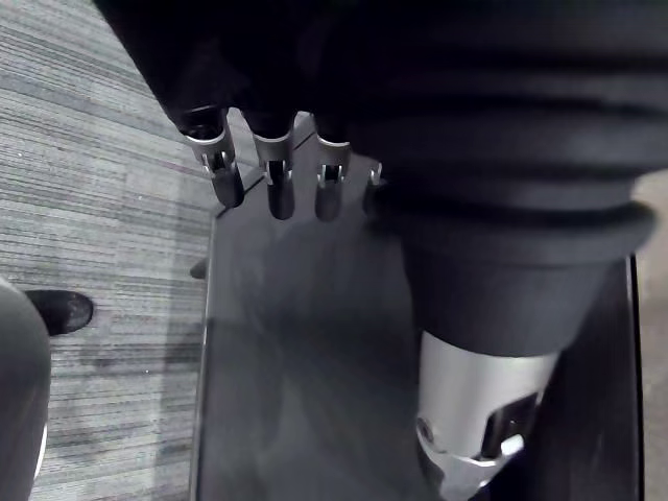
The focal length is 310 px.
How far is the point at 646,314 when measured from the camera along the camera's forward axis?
0.254ft

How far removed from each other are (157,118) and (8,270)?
346 millimetres

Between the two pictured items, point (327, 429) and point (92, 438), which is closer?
point (327, 429)

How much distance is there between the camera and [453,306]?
0.064 metres

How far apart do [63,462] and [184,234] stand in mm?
404

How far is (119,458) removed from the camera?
20.29 inches

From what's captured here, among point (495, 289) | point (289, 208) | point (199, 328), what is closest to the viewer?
point (495, 289)

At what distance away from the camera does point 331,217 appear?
0.564 feet

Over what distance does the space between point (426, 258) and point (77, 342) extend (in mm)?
635

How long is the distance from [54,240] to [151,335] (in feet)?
0.695

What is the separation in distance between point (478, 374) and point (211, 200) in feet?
2.163

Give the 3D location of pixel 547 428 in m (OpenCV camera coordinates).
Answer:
(0.060, 0.049, 0.091)

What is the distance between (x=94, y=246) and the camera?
525 millimetres

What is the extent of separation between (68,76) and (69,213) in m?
0.234

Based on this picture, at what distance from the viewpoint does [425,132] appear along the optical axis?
0.052 m

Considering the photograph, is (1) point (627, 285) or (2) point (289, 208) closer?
(1) point (627, 285)

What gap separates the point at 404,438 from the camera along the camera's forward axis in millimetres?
144

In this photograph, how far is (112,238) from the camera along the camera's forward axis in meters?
0.538

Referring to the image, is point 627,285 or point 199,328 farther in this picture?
point 199,328

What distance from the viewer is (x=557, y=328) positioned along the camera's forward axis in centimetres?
6.0

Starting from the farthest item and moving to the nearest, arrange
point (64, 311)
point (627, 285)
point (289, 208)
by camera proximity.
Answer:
point (64, 311)
point (289, 208)
point (627, 285)

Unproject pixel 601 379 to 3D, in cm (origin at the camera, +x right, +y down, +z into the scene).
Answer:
(6.9, 3.2, 8.2)

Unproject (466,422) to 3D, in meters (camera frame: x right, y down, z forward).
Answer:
(0.029, 0.038, 0.074)
